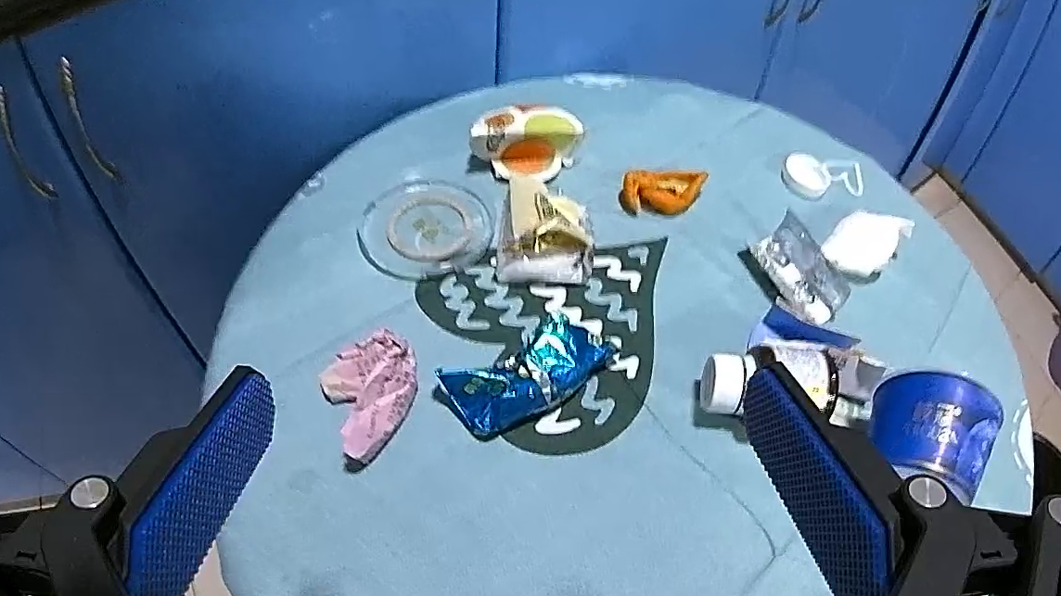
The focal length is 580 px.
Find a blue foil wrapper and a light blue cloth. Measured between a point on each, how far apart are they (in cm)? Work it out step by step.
Blue foil wrapper: at (524, 374), depth: about 27.4 cm
Light blue cloth: at (510, 550), depth: about 23.1 cm
Gap in the image plane: about 7.6 cm
Depth gap = 27.4 - 23.1 = 4.3 cm
Total distance = sqrt(gap in the image plane^2 + depth gap^2) = sqrt(7.6^2 + 4.3^2) = 8.7 cm
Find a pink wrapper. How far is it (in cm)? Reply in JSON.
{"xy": [368, 383], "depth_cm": 26.1}
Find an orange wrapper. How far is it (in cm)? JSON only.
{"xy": [663, 188], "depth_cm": 38.9}
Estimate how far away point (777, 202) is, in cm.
39.7
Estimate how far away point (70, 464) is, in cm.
61.6
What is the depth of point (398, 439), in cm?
26.8
